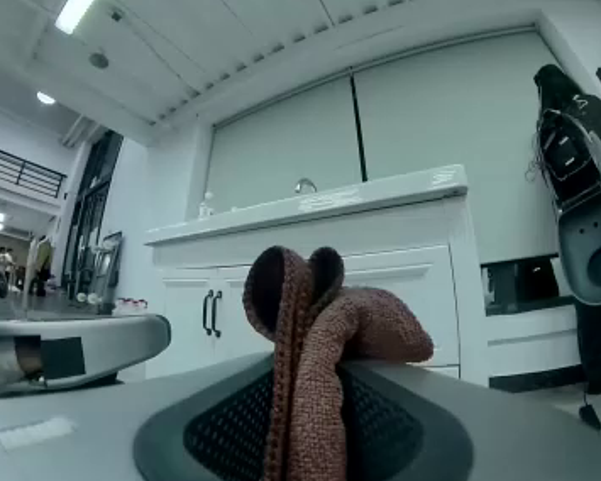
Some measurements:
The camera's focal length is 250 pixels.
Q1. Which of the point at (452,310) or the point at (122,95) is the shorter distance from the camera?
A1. The point at (452,310) is closest.

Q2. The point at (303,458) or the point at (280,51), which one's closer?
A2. Closer: the point at (303,458)

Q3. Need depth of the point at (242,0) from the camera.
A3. Approximately 161cm.

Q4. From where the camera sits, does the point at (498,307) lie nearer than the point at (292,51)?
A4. yes

